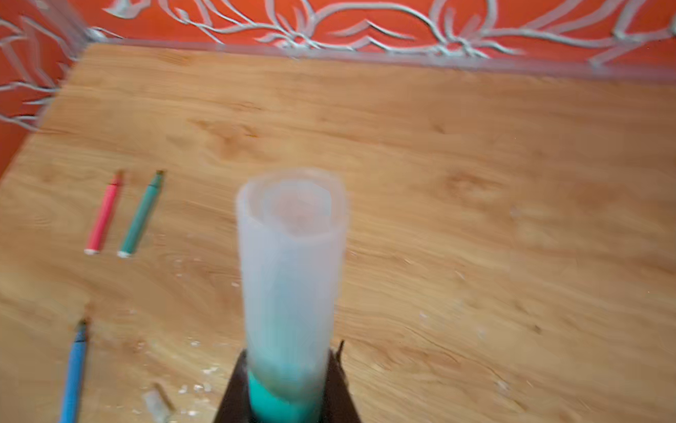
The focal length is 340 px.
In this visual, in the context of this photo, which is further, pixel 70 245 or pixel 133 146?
pixel 133 146

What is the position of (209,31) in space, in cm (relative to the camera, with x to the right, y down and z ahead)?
(-23.1, -30.2, 55.9)

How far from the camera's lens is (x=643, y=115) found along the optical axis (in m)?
0.414

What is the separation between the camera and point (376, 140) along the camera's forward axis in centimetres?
45.0

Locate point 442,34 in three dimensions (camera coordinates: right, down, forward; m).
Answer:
(0.137, -0.225, 0.469)

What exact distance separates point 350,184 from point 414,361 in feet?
0.620

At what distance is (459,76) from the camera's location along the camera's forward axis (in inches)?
18.25

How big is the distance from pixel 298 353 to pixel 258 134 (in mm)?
450

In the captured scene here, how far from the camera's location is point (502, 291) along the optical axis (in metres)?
0.376

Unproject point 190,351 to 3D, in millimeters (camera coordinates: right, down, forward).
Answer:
(-173, 151, 396)

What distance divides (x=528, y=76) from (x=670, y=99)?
131 mm

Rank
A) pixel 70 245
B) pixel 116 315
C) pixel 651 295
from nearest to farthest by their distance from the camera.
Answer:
pixel 651 295 → pixel 116 315 → pixel 70 245

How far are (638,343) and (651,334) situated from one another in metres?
0.013

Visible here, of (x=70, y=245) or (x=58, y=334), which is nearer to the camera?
(x=58, y=334)

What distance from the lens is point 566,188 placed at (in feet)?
1.311

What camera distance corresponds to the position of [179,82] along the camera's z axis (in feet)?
1.782

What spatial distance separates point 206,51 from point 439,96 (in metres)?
0.400

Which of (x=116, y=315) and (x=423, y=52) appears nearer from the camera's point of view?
(x=116, y=315)

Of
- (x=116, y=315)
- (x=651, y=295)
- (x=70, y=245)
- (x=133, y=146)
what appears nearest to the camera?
(x=651, y=295)

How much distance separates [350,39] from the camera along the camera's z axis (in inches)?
20.07

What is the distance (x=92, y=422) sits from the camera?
0.385 metres

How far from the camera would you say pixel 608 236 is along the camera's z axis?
1.248ft

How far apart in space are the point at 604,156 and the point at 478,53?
187 millimetres
